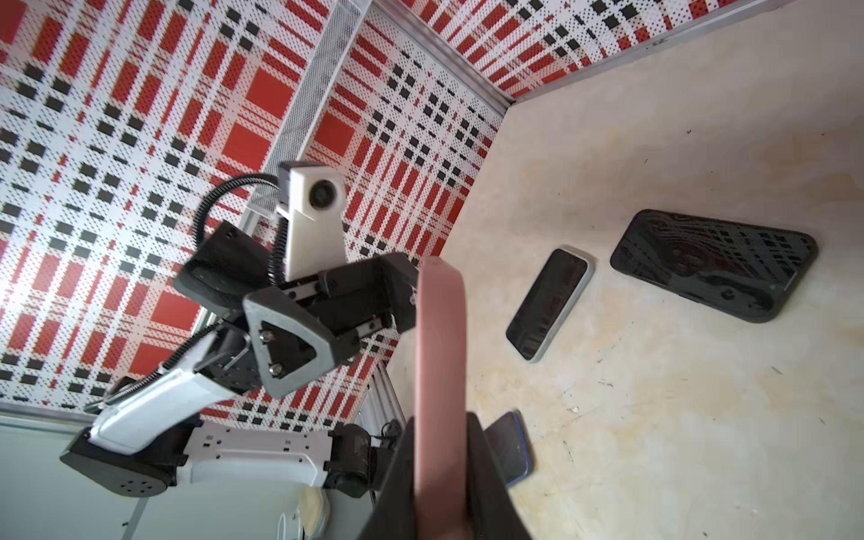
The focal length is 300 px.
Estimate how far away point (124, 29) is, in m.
0.53
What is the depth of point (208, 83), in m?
0.59
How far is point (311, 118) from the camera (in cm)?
63.2
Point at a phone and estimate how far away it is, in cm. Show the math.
Position in the image: (736, 267)
Edge pixels: (706, 305), (719, 220)
Span in pixels = sqrt((719 - 706)^2 + (305 - 220)^2) = 86 px
Physical span: about 7.7 cm
Distance = focal length * physical span / span in pixels = 300 * 7.7 / 86 = 26.9 cm
